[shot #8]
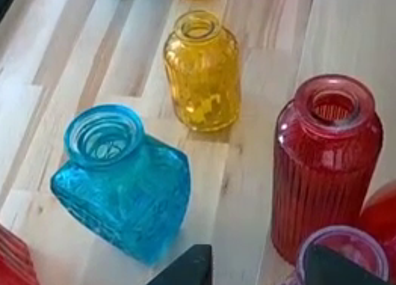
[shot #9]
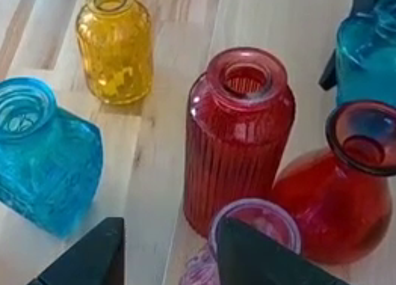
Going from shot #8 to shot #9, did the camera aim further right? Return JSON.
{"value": "yes"}
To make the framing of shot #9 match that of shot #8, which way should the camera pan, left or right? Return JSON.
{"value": "left"}
